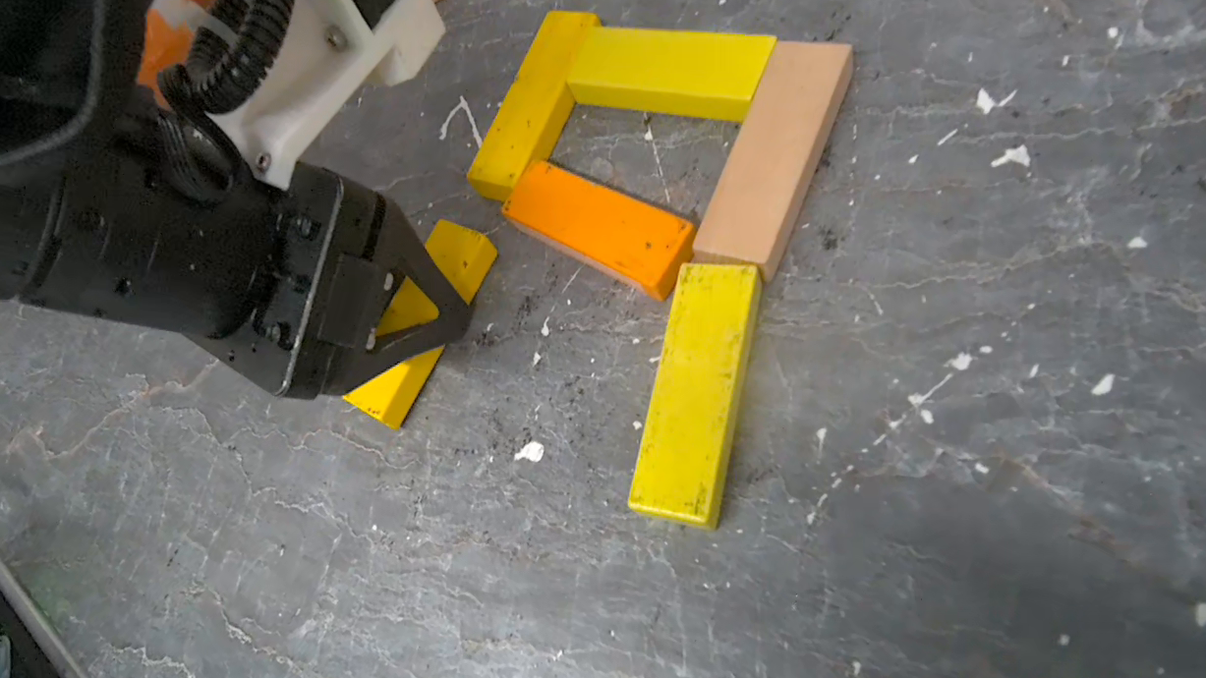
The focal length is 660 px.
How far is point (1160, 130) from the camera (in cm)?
21.3
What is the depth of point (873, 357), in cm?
22.7
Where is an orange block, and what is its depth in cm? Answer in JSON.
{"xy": [621, 235], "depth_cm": 26.8}
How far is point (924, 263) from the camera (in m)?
0.23
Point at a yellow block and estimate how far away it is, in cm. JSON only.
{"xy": [680, 477], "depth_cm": 22.6}
